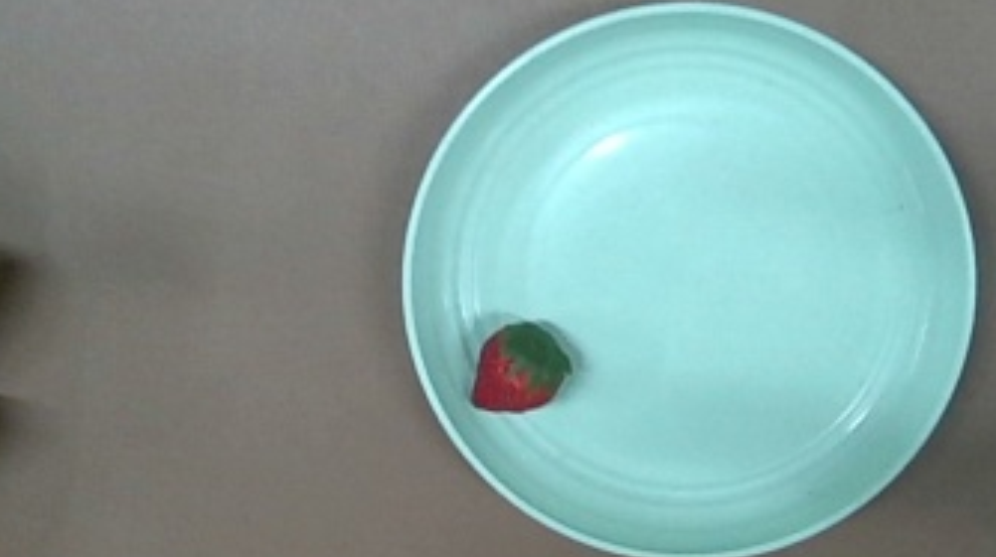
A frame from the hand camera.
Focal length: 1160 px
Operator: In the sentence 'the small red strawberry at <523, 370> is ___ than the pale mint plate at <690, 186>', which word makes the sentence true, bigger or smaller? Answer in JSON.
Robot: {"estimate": "smaller"}
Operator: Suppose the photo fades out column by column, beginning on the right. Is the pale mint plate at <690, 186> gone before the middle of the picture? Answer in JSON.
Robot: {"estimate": "yes"}
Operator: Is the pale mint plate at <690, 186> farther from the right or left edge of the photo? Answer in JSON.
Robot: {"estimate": "left"}
